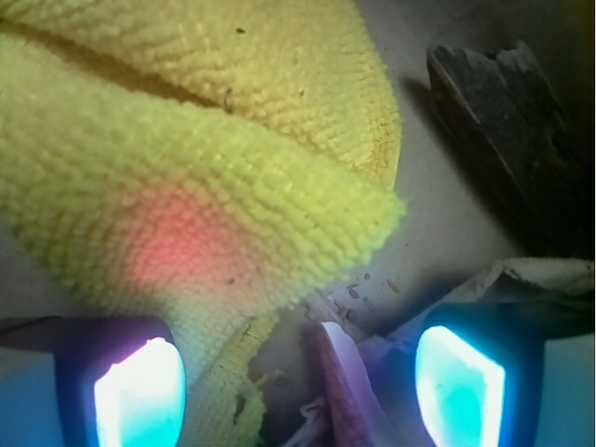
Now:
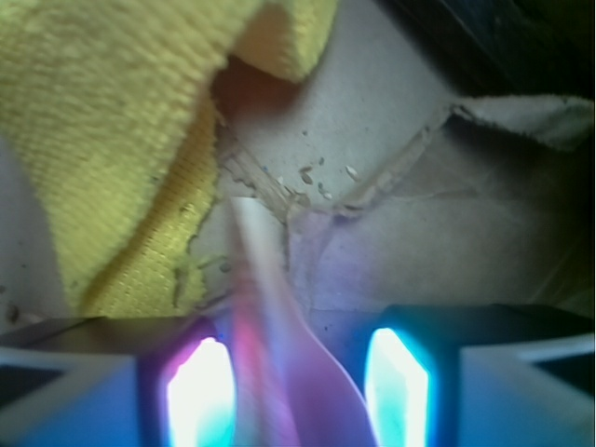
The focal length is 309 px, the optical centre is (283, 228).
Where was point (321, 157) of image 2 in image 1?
[367, 274]
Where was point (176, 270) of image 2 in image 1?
[239, 396]
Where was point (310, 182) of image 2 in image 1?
[357, 296]
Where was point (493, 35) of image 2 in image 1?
[529, 176]
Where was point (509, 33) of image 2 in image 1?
[543, 174]
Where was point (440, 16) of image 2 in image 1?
[486, 151]
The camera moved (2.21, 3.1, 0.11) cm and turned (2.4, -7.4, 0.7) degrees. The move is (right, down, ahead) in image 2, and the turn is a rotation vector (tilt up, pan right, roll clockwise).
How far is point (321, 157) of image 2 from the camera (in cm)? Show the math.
In image 1: (367, 274)
Lens distortion: small
Without the rotation = (367, 274) rotated by (-2.4, 7.4, -0.7) degrees = (413, 288)
Disparity in y = 288 − 157 = 131 px
Pixels from centre = 288 − 228 = 60 px
Depth = (focal length × move down − pixels from centre × move ahead) ÷ disparity = (309 × 3.1 − 60 × 0.11) ÷ 131 = (957.9 − 6.6) ÷ 131 = 951.3 ÷ 131 = 7.3 cm
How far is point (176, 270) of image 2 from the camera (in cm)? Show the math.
In image 1: (239, 396)
Lens distortion: small
Without the rotation = (239, 396) rotated by (-2.4, 7.4, -0.7) degrees = (281, 412)
Disparity in y = 412 − 270 = 142 px
Pixels from centre = 412 − 228 = 184 px
Depth = (focal length × move down − pixels from centre × move ahead) ÷ disparity = (309 × 3.1 − 184 × 0.11) ÷ 142 = (957.9 − 20.24) ÷ 142 = 937.66 ÷ 142 = 6.6 cm
